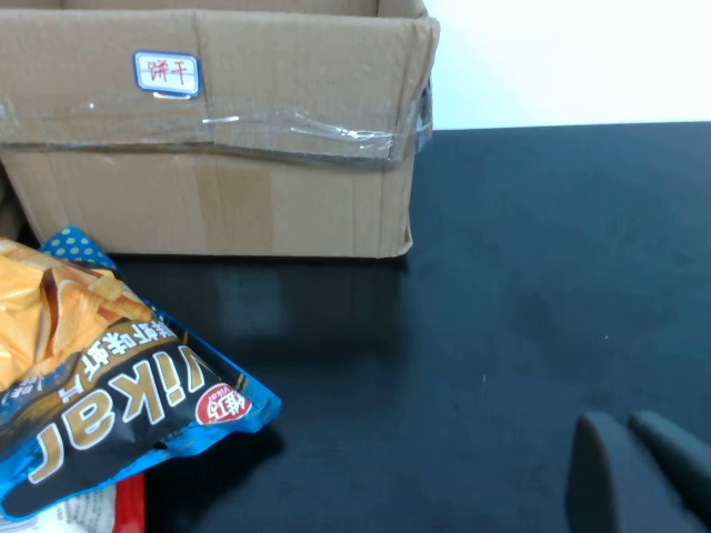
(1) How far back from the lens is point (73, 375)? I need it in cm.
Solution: 35.7
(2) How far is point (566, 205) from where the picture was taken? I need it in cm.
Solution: 58.2
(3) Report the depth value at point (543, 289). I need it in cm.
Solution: 50.4
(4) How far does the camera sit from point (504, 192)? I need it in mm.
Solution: 595
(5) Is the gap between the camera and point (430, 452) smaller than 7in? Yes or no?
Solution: no
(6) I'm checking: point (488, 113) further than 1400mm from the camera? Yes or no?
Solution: no
